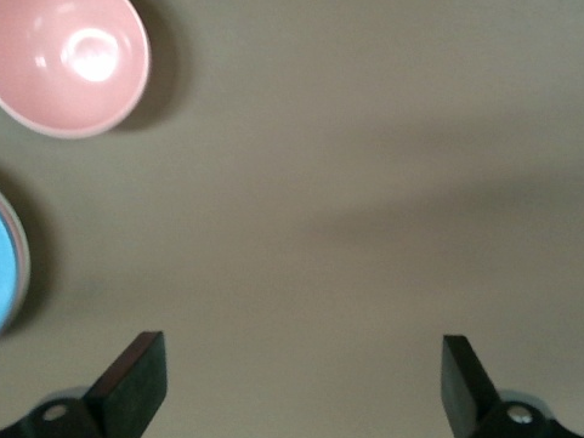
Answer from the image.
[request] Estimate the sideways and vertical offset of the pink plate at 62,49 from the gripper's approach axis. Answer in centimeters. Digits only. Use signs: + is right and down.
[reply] [-23.4, -14.2]
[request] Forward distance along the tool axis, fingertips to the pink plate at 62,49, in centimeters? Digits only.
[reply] 27.2
